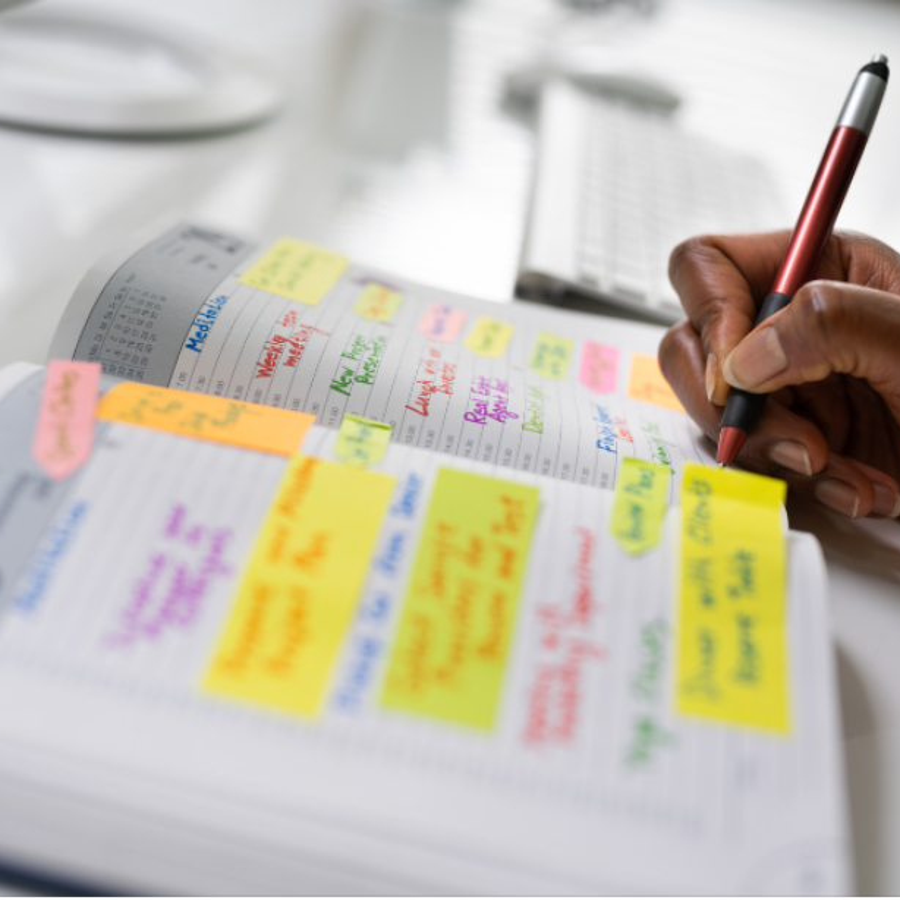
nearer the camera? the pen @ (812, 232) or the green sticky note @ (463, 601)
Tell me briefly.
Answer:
The green sticky note, I think.
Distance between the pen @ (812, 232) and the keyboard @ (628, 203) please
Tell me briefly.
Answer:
Looks like 14.9 cm.
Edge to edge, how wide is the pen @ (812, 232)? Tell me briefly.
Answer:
Around 1.0 cm across.
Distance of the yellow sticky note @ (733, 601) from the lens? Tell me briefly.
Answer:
Roughly 27.0 cm from the viewpoint.
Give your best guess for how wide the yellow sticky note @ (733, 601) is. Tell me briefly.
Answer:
The yellow sticky note @ (733, 601): about 2.4 cm.
